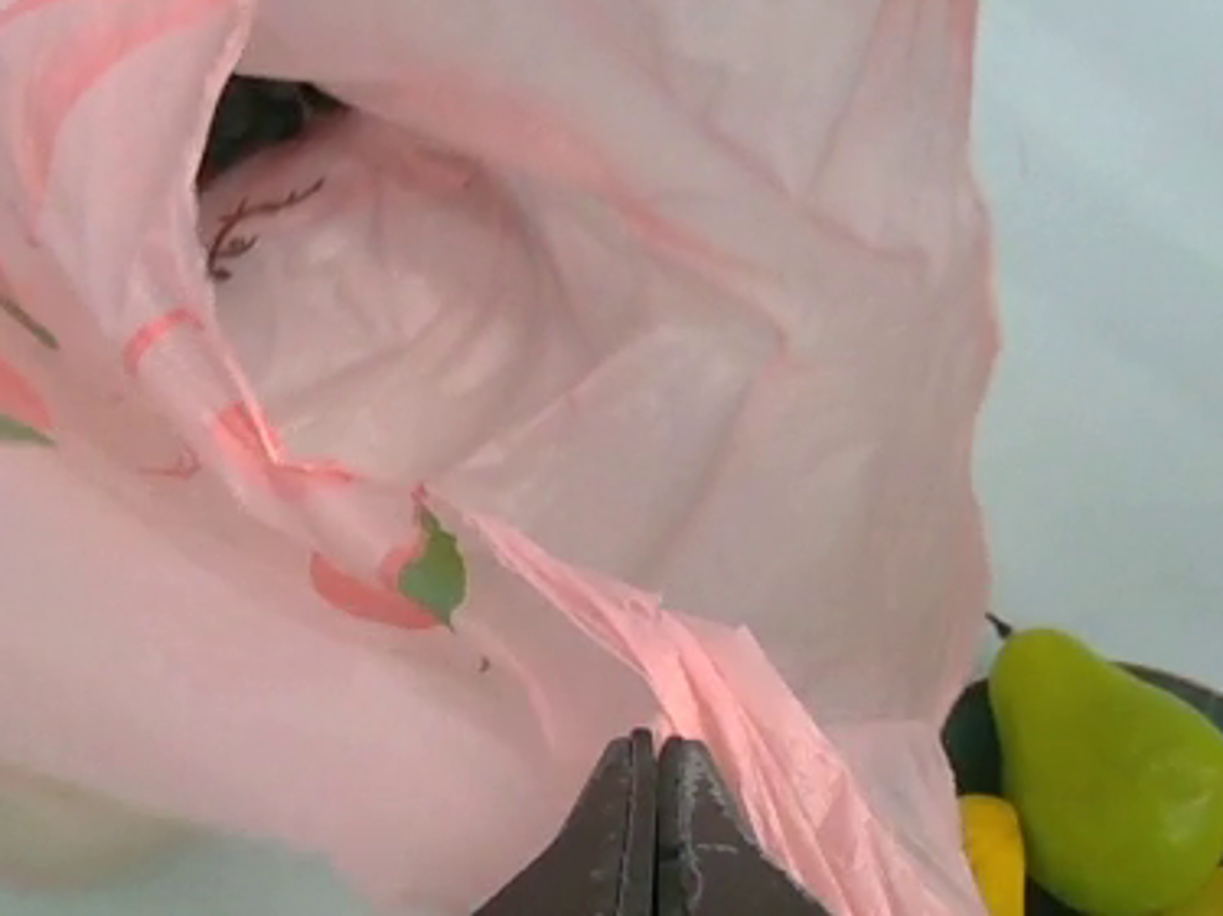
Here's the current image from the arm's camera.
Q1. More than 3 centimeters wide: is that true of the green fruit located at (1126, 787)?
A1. yes

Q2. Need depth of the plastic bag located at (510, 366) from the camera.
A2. 43.9 centimeters

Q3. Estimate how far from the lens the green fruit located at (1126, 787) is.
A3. 36.7 centimeters

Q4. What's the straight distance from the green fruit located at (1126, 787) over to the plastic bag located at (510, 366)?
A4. 24.2 centimeters

